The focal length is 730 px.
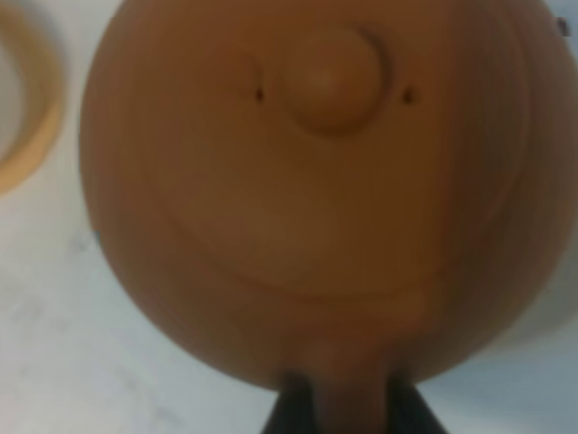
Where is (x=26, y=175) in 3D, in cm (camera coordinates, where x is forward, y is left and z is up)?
(24.6, 8.7, 1.4)

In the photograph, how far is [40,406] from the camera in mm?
238

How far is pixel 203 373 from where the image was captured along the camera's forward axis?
0.241 metres

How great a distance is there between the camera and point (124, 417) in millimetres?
239

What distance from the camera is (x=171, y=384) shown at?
0.241m

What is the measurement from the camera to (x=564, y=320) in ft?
0.811

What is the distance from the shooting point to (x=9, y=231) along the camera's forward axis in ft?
0.804

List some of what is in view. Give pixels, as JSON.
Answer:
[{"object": "knobbed lid", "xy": [334, 79]}]

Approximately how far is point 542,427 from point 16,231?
0.610ft

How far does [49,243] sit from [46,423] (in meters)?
0.058

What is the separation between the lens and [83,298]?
243mm

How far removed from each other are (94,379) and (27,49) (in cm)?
11.1

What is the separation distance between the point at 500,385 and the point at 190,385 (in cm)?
10.4

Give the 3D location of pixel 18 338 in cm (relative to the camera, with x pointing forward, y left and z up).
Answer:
(24.1, 8.7, -3.9)

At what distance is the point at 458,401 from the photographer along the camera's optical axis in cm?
24.3
